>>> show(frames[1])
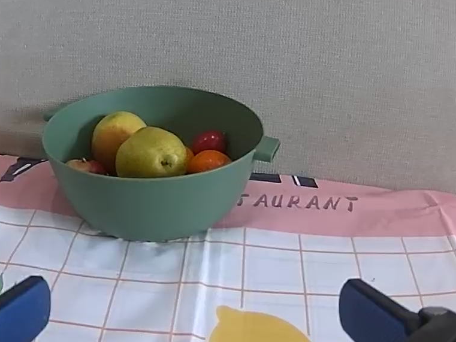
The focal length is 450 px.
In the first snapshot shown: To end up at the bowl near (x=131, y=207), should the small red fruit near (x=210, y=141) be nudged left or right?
left
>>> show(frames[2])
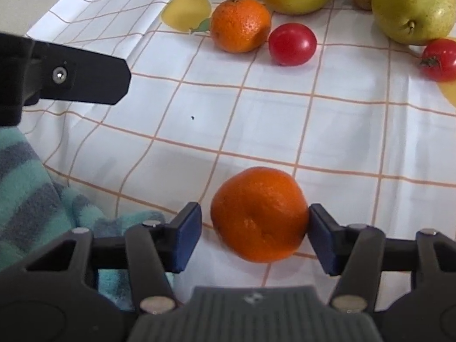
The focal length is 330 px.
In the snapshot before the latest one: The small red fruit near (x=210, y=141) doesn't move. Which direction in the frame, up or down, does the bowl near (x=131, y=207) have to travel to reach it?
up
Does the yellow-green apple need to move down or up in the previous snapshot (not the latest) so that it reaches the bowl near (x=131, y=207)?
down
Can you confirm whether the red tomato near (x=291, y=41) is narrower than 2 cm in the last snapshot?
nope
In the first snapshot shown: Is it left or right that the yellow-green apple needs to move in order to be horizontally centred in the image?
right
